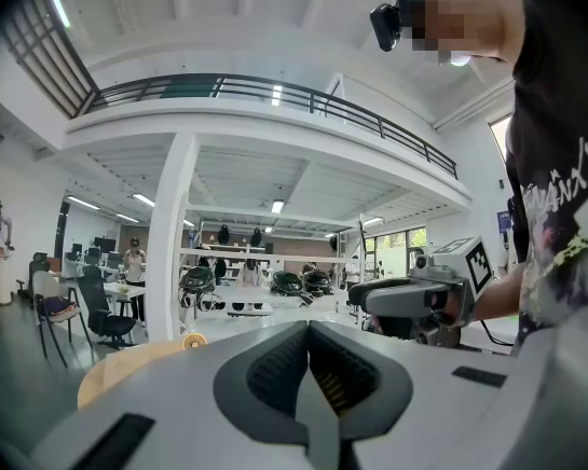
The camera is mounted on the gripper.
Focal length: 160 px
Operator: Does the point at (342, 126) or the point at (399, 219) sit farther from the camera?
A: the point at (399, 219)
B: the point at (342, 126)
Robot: A
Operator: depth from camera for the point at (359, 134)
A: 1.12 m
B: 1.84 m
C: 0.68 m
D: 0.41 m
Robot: B
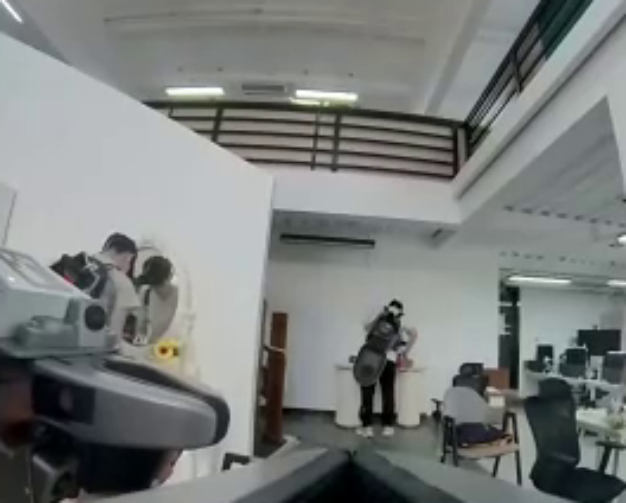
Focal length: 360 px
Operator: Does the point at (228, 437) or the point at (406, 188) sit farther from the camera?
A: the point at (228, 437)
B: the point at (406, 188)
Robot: B
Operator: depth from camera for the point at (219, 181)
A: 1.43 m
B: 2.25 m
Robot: B
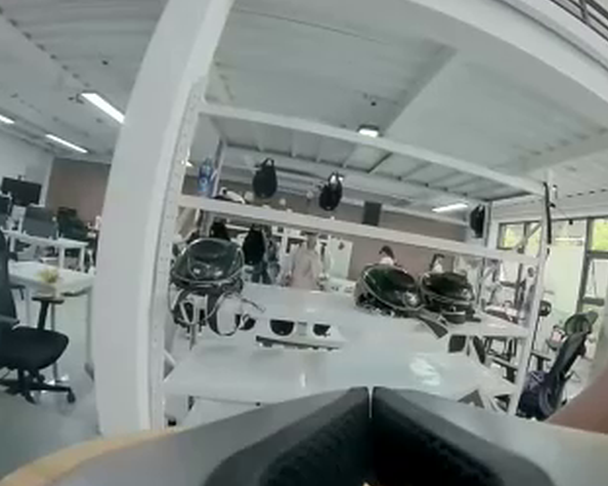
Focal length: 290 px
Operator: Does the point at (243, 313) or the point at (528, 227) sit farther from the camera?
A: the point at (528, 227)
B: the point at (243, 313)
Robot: A
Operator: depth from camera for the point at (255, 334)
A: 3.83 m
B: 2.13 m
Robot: B
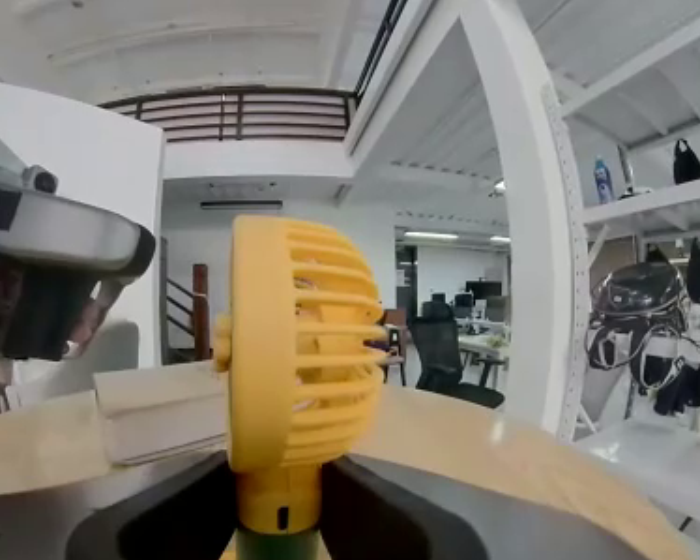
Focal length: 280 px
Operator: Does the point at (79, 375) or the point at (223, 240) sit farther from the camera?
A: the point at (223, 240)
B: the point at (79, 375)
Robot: A
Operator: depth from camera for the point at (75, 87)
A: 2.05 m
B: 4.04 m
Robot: B
